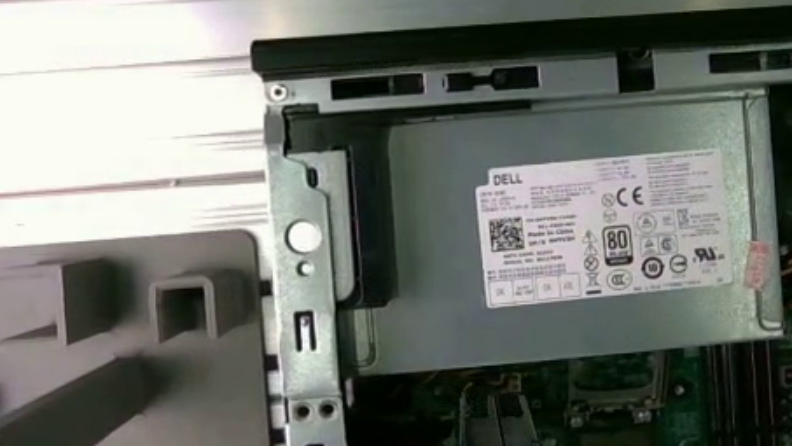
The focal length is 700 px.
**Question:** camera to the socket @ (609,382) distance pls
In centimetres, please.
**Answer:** 35.5

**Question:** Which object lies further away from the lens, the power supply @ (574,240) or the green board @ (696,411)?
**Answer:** green board

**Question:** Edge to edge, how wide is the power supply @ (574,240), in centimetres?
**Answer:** 7.9

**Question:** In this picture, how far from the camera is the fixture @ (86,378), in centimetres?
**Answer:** 31.6

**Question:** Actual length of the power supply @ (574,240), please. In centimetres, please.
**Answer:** 11.8

